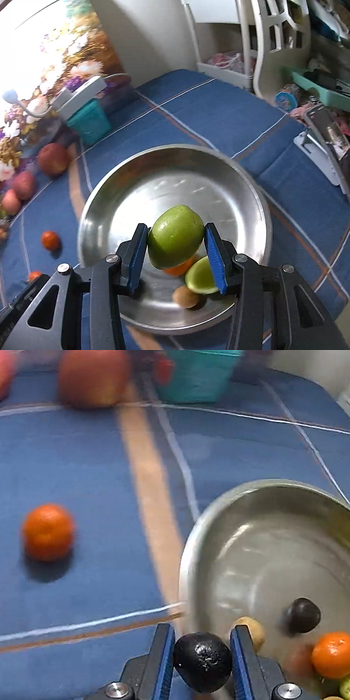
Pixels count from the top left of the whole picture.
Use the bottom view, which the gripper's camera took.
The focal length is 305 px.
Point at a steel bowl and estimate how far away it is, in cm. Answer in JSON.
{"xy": [208, 541], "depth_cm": 21.0}
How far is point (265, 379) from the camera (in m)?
0.44
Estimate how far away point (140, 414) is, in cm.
29.0
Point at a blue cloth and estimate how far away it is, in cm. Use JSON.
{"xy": [20, 462], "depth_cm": 21.8}
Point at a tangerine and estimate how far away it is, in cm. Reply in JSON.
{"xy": [335, 655], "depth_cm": 19.1}
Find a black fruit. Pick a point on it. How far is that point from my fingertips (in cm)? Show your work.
Where the fingertips would meet: at (197, 630), depth: about 13.1 cm
Black fruit: at (204, 662), depth: about 10.7 cm
Forward = object depth - fingertip depth = 10.7 - 13.1 = -2.4 cm
Right of the fingertips: about 0.2 cm
Down from the fingertips: about 0.6 cm
Total distance = sqrt(forward^2 + right^2 + down^2) = sqrt((-2.4)^2 + 0.2^2 + 0.6^2) = 2.5 cm
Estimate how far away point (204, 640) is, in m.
0.11
